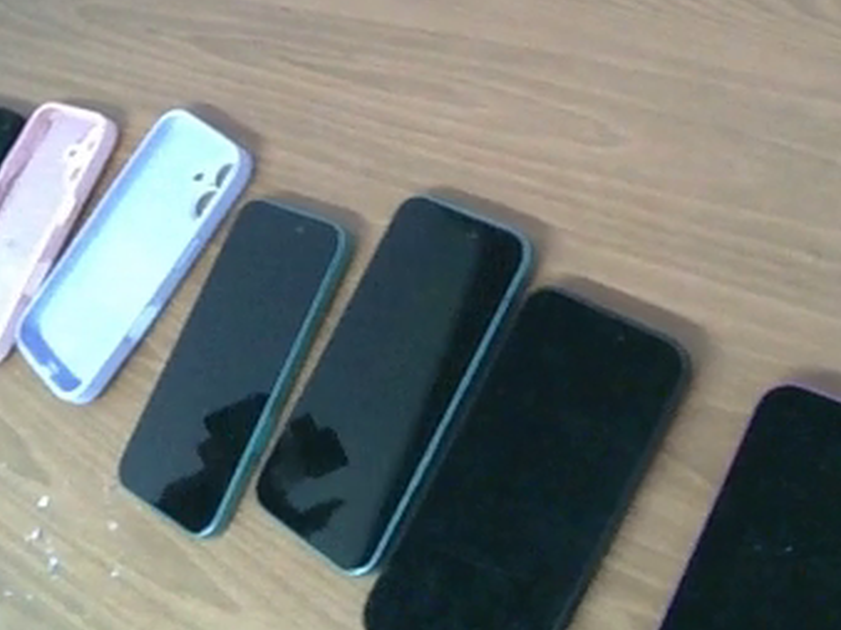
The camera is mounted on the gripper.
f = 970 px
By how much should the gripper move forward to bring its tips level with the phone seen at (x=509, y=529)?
18.9 cm
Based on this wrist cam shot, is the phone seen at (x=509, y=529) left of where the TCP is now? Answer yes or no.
no
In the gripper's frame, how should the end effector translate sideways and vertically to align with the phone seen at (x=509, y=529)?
right 2.6 cm, down 16.9 cm
